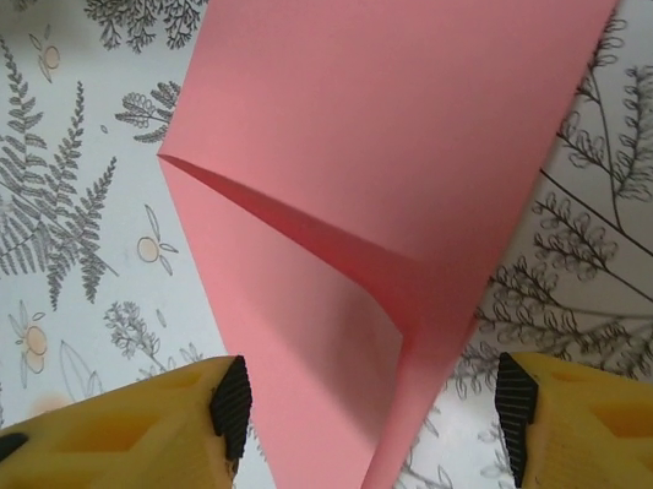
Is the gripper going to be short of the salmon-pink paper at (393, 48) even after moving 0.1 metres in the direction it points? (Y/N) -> N
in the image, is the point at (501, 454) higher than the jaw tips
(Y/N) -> N
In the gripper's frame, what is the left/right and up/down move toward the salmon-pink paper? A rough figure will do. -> 0.01 metres right, 0.06 metres up
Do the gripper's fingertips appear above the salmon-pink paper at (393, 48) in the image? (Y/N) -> N
